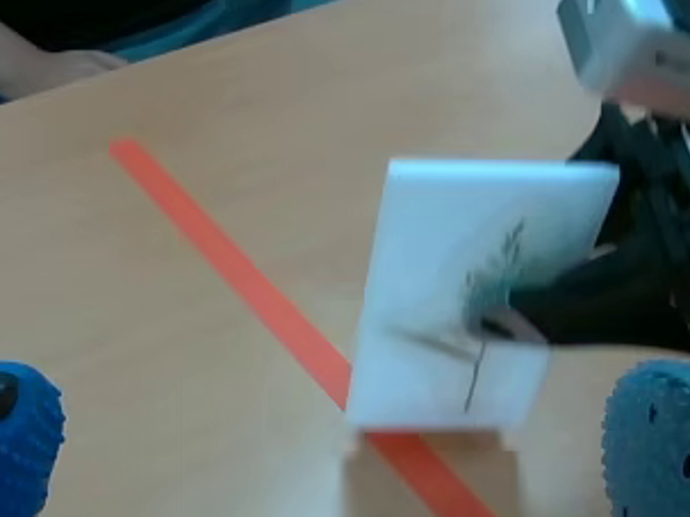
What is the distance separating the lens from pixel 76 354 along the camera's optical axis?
433 millimetres

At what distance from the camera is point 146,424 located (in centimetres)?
39.9

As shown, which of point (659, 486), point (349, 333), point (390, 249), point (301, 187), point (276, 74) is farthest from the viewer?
point (276, 74)

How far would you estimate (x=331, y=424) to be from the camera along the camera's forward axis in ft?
1.31

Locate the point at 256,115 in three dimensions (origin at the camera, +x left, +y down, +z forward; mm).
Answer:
(61, -95, 613)

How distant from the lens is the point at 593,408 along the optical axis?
1.346 ft

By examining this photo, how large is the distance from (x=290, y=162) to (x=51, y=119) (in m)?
0.17

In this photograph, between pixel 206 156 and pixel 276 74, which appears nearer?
pixel 206 156

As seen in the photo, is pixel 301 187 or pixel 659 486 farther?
pixel 301 187

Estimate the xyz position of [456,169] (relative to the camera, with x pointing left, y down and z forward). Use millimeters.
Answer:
(-35, -28, 300)

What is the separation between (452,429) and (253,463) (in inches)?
3.51

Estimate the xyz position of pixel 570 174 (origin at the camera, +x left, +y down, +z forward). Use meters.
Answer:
(-0.073, -0.027, 0.305)

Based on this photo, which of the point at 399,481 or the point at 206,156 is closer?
the point at 399,481

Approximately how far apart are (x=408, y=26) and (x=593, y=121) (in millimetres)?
180

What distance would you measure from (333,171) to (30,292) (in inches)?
7.75

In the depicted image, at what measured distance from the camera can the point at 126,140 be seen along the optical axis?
1.929 ft

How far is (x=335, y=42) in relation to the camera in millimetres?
694

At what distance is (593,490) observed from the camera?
374mm

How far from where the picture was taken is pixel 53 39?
93.2cm

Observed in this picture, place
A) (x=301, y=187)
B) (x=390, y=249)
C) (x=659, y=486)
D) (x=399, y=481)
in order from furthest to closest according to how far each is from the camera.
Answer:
(x=301, y=187), (x=399, y=481), (x=390, y=249), (x=659, y=486)

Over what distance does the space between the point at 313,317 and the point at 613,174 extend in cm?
19.0

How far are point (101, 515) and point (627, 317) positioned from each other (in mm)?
220

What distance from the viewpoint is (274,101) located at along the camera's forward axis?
62.7 cm
